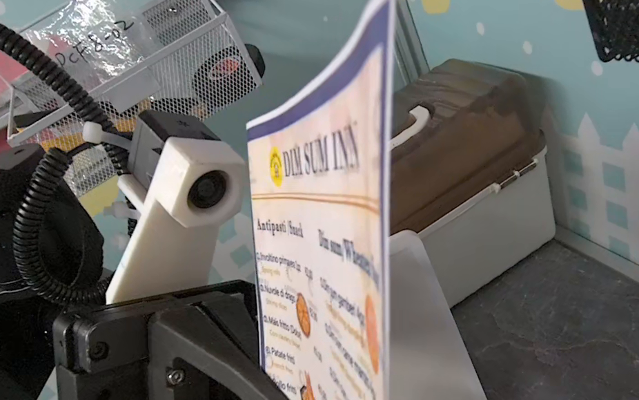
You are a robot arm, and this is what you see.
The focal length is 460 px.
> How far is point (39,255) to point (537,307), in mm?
Close to 493 millimetres.
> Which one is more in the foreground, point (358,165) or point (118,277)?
Point (358,165) is closer to the camera.
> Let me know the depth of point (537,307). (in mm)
518 millimetres, roughly.
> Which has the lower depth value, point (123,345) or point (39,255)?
It's point (123,345).
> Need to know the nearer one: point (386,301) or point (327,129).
Going with point (386,301).
